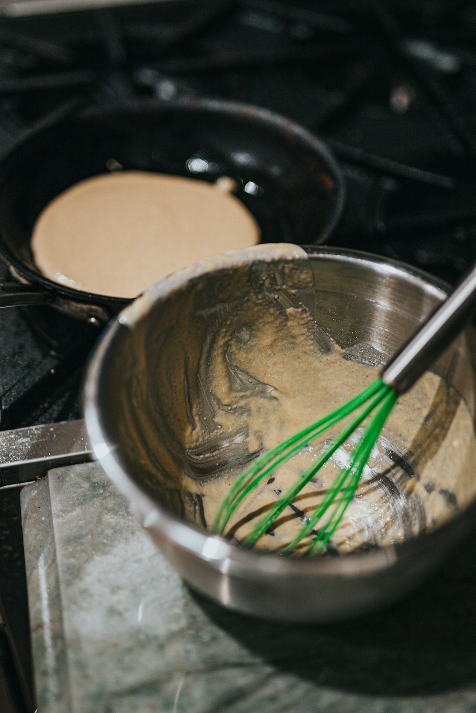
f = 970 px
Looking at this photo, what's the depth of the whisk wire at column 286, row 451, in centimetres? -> 57.1 cm
